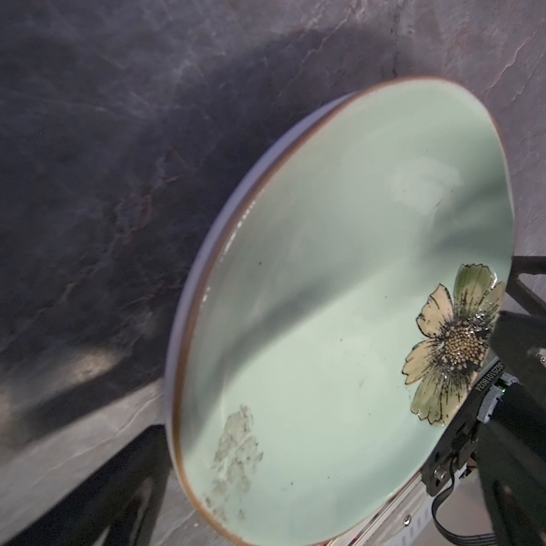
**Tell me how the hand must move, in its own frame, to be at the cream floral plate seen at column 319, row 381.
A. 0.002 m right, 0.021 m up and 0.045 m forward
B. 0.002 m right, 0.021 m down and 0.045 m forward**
B.

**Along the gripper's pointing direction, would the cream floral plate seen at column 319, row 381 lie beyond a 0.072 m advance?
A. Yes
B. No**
B.

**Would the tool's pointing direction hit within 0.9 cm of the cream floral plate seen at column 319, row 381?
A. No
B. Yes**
A.

